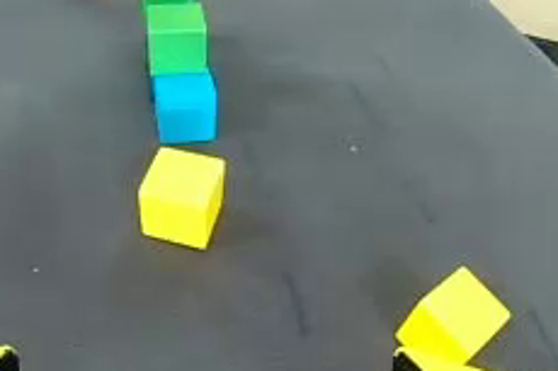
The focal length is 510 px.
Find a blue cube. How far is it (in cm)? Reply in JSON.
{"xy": [185, 95], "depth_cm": 26.3}
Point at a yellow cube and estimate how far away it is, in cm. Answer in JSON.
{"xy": [178, 192], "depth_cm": 21.4}
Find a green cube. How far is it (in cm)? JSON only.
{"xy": [178, 35], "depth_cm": 25.5}
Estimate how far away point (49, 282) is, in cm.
21.2
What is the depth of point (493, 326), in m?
0.17
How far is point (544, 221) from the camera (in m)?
0.25
